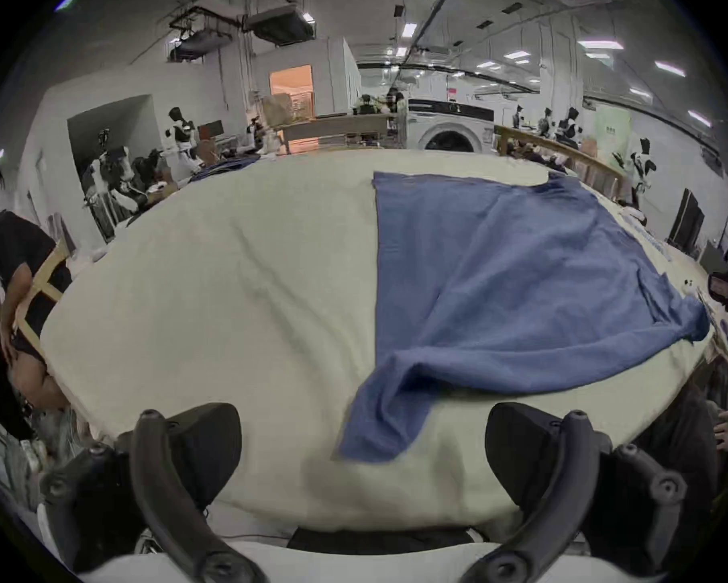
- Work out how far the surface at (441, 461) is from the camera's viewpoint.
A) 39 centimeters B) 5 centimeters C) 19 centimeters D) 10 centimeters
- D
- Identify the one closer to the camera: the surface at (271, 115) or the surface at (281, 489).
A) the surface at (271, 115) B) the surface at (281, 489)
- B
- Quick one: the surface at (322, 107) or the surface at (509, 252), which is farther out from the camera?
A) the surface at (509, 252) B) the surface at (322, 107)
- B
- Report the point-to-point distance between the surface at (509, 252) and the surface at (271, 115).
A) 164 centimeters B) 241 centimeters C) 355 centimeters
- A
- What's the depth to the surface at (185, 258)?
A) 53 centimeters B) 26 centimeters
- B
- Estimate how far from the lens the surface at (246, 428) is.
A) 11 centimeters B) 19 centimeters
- A
